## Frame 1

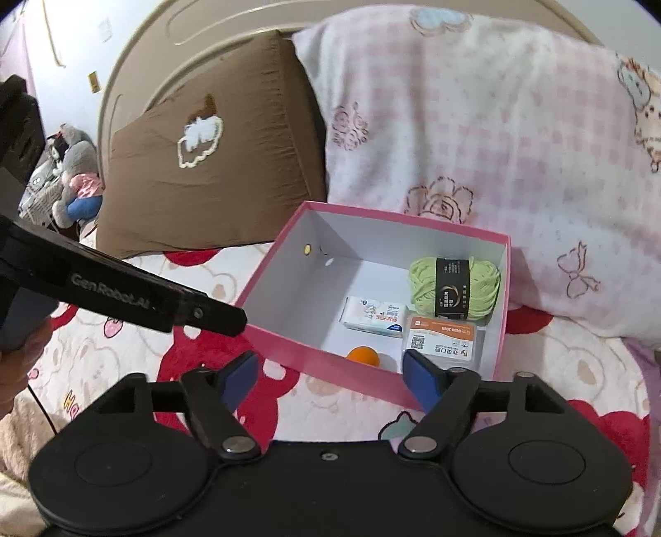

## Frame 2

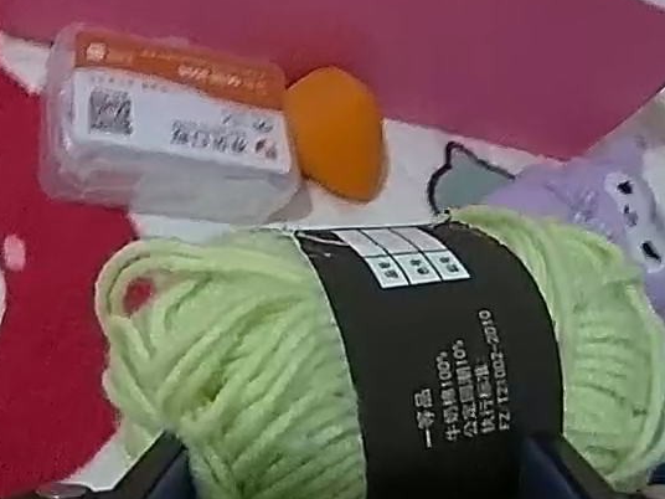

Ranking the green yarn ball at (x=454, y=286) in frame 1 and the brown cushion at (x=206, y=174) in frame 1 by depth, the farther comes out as the brown cushion.
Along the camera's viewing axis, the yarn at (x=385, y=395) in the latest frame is 14cm out.
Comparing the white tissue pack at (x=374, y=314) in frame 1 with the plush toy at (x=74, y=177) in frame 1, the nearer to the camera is the white tissue pack.
